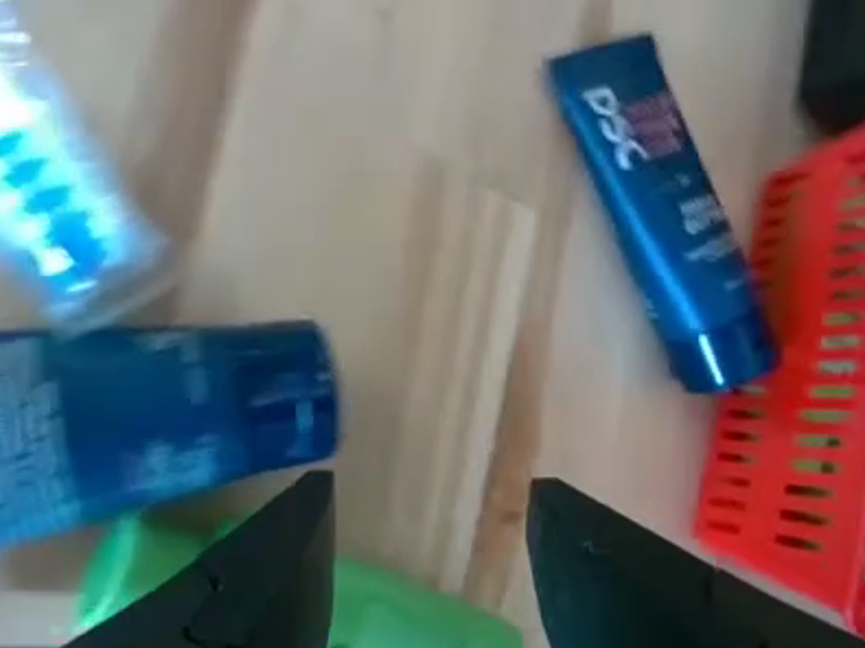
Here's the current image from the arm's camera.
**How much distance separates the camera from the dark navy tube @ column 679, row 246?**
194 mm.

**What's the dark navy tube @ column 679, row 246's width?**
31 mm.

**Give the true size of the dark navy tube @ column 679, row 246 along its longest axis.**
102 mm.

